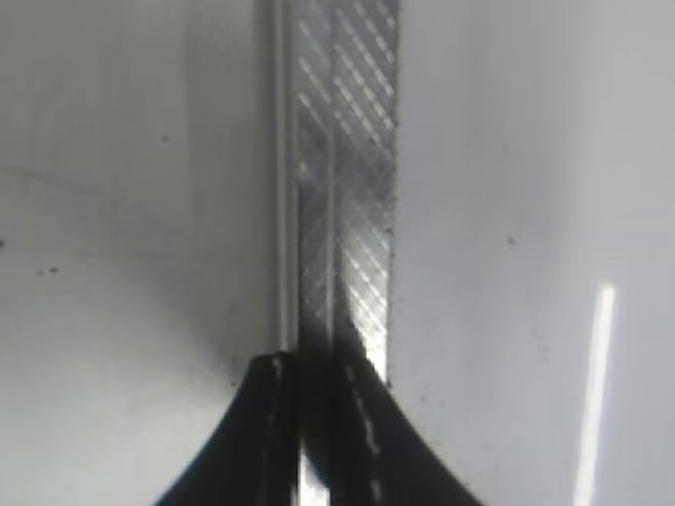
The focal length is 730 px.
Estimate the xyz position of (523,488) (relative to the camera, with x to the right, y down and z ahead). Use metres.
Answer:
(0.034, 0.044, 0.144)

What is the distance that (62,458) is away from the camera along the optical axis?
12.0 centimetres

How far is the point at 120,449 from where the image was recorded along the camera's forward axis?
122 millimetres

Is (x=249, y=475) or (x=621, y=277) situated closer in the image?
(x=249, y=475)

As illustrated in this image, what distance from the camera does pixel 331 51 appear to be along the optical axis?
4.02 inches

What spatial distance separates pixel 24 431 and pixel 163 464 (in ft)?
0.077

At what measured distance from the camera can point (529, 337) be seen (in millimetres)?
133

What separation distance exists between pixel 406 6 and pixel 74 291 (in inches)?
2.60

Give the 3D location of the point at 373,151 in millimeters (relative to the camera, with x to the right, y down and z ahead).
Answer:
(5, -15, 109)

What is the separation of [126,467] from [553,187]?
3.34 inches

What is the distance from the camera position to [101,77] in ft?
0.336

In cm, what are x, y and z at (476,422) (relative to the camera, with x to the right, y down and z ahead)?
(2.5, 3.0, 13.6)

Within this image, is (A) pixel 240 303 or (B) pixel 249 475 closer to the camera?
(B) pixel 249 475

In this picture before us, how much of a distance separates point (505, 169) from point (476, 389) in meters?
0.040

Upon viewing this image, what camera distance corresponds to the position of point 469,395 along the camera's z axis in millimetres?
134

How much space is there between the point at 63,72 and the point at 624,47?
8.5 centimetres

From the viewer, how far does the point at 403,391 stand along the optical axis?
131 millimetres

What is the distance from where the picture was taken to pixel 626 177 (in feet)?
0.414

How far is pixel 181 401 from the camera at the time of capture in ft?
0.402

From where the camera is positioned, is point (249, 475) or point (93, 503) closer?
point (249, 475)
